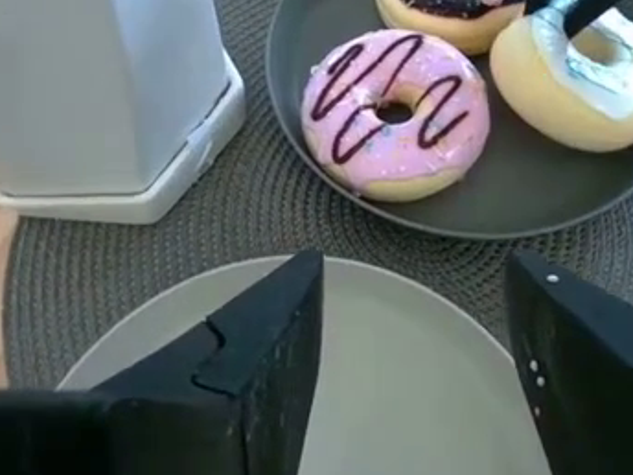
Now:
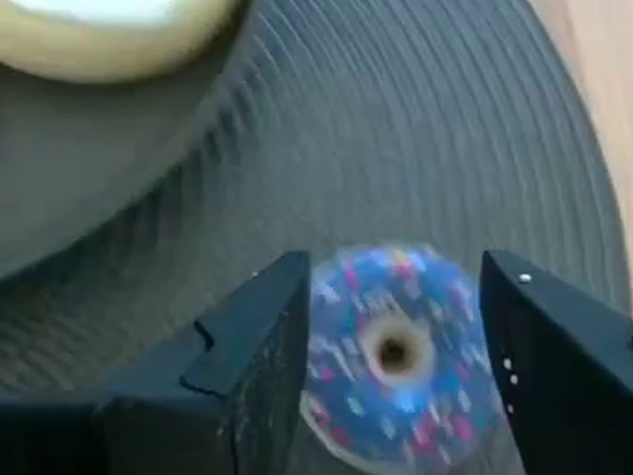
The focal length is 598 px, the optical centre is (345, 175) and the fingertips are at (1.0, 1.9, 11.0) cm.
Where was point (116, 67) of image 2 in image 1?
[583, 137]
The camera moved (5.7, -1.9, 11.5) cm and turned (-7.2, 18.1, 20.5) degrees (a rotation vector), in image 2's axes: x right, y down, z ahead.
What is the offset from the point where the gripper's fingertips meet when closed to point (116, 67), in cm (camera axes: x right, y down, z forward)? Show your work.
Same point in image 1: (583, 137)
Lens distortion: small
Corrected for the turn = (583, 137) rotated by (7.2, -18.1, -20.5) degrees = (349, 21)
Shift in x = 349 - 116 = 233 px
Pixels from centre = 349 - 345 = 4 px
Depth = (focal length * move right - pixels from centre * move ahead) / shift = (598 * 5.7 - 4 * 11.5) / 233 = (3408.6 - 46) / 233 = 3362.6 / 233 = 14.4 cm
Right of the camera = (x - centre x) * depth / focal length = (116 - 345) * 14.4 / 598 = -5.5 cm
Down from the camera = (y - centre y) * depth / focal length = (67 - 175) * 14.4 / 598 = -2.6 cm
From the fingertips = (right, down, depth) - fingertips = (-5.5, -2.6, 14.4) - (1.0, 1.9, 11.0) = (-6.5, -4.5, 3.4) cm
Between the fingers? no
